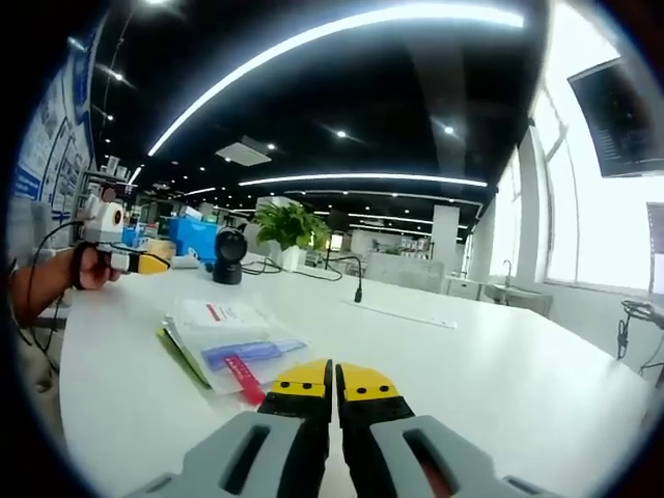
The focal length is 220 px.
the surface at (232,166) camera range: 15.0 ft.
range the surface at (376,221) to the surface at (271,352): 16.5 ft.
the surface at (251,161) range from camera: 13.1 ft.
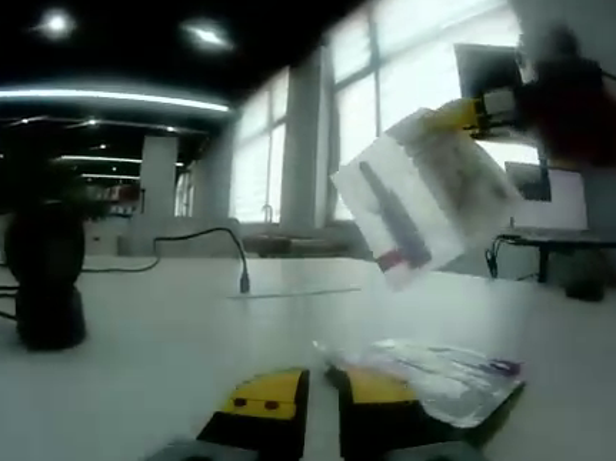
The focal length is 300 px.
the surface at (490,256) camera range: 2.9 ft.
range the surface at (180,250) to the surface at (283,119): 7.8 ft.
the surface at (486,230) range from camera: 0.8 ft.
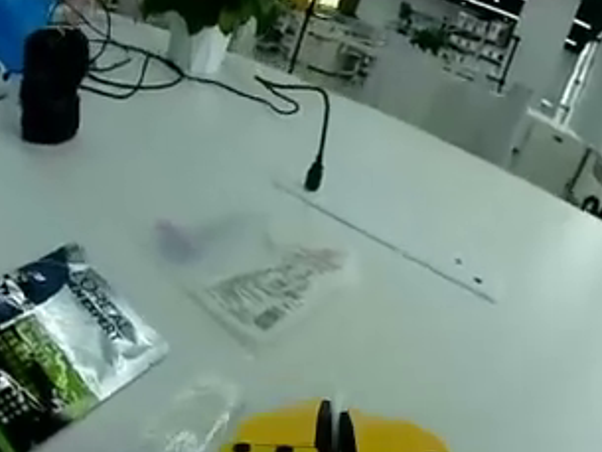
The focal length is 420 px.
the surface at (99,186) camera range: 1.3 ft.
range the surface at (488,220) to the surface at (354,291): 1.1 ft.
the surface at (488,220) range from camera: 1.9 ft.
